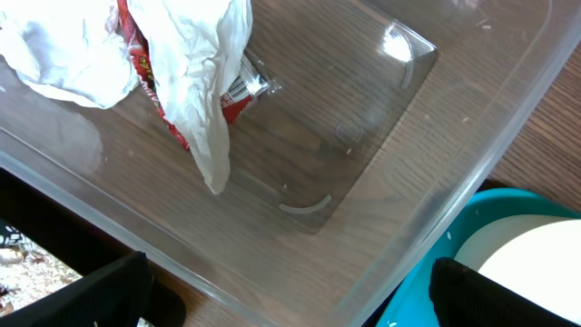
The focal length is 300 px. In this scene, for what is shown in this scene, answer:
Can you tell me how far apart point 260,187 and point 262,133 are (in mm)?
40

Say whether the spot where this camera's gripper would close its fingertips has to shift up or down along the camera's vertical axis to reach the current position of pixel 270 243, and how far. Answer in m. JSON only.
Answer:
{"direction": "down", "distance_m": 0.027}

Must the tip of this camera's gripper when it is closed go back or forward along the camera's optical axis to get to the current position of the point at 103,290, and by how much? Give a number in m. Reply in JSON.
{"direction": "back", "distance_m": 0.023}

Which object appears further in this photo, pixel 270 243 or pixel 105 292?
pixel 270 243

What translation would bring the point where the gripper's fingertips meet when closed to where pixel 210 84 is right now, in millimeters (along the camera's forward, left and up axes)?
(71, 45, 79)

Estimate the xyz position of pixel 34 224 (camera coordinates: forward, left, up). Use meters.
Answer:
(0.221, 0.195, -0.046)

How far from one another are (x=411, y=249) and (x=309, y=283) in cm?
8.1

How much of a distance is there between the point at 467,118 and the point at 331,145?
0.312 ft

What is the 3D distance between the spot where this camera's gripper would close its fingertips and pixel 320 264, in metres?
0.138

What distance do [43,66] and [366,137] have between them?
0.719 feet

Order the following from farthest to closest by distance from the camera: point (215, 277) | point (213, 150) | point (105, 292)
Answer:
point (215, 277)
point (213, 150)
point (105, 292)

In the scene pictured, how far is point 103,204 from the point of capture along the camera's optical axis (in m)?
0.228

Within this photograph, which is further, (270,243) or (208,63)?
(270,243)

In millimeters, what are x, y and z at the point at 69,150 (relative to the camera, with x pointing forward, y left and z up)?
(222, 170, 11)

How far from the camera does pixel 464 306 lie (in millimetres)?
78

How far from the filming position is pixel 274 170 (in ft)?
0.705

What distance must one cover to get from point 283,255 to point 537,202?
181mm

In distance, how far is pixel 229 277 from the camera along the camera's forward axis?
231 mm

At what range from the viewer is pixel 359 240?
0.220 metres

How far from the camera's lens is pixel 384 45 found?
7.74 inches

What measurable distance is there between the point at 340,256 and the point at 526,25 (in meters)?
0.200

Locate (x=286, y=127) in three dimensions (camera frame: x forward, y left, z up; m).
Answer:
(0.209, 0.004, 0.026)

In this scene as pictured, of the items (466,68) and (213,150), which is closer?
(213,150)

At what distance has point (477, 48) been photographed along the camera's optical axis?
194mm

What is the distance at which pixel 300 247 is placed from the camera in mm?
223

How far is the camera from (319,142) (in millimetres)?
210

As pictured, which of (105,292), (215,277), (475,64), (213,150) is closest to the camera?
(105,292)
